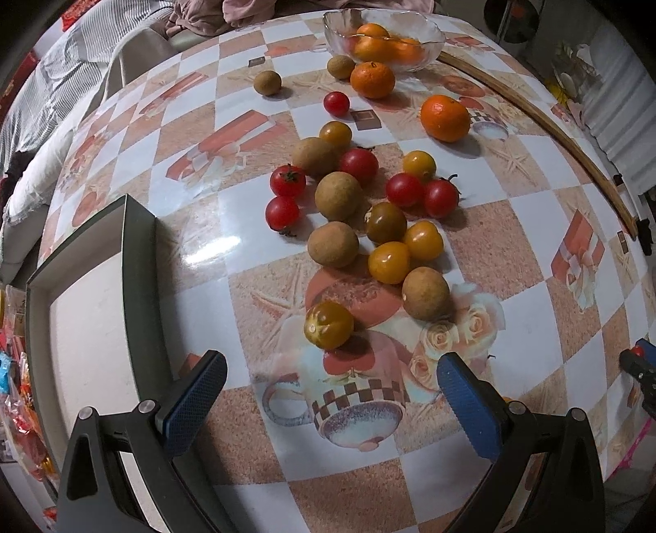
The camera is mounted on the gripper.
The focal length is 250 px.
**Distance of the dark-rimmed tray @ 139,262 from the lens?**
12.3 centimeters

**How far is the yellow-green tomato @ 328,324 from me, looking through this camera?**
11.0 centimeters

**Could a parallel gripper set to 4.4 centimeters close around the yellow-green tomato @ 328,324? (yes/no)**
Yes

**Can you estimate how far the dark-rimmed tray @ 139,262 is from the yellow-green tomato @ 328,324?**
12.1 centimeters

